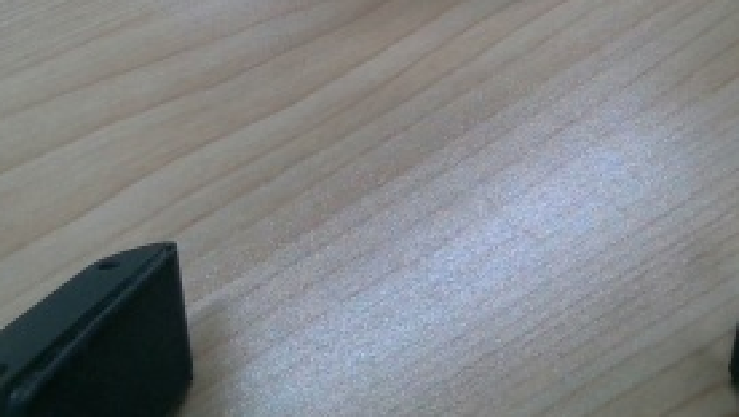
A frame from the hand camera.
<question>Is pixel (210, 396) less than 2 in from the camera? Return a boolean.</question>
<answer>false</answer>
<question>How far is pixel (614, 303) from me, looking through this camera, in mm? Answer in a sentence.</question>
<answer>In this image, the depth of pixel (614, 303) is roughly 101 mm.</answer>
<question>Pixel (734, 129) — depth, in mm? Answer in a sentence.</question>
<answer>Along the camera's viewing axis, pixel (734, 129) is 116 mm out.</answer>
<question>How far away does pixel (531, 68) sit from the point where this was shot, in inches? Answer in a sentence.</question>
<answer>The distance between the lens and pixel (531, 68) is 5.0 in.</answer>
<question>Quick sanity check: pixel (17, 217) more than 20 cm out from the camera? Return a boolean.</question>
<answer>false</answer>
